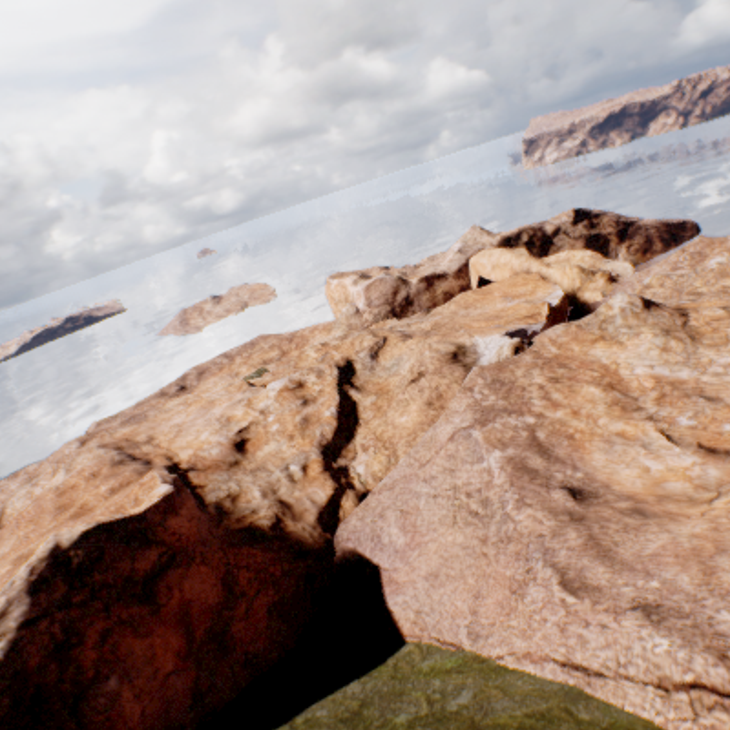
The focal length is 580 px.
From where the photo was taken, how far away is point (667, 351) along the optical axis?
3352 cm

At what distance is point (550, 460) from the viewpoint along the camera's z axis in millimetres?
25606

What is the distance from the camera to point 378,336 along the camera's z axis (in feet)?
172

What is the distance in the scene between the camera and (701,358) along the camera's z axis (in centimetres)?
3185

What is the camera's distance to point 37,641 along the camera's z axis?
16408mm

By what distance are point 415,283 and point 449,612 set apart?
5458cm

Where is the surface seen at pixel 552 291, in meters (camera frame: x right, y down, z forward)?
(18.06, -7.07, 55.17)

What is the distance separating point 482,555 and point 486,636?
3859 mm

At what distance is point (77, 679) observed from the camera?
645 inches

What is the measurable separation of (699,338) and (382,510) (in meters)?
21.6

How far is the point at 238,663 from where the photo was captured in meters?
21.7

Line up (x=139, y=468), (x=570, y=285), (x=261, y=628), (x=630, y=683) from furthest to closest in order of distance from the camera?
(x=570, y=285) → (x=139, y=468) → (x=261, y=628) → (x=630, y=683)

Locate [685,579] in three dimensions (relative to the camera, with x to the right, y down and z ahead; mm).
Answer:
(9741, 6508, 17398)

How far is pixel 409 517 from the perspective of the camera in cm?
2840

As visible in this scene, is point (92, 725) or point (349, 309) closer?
point (92, 725)

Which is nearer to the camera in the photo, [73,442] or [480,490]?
[480,490]

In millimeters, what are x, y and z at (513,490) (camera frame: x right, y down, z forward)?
(6269, 5235, 24261)

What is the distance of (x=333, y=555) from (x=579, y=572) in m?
13.8

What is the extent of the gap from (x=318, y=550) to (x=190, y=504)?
7547 millimetres

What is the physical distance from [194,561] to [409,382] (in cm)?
2160

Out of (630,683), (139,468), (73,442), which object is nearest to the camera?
(630,683)

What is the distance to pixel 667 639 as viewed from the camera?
15569 millimetres
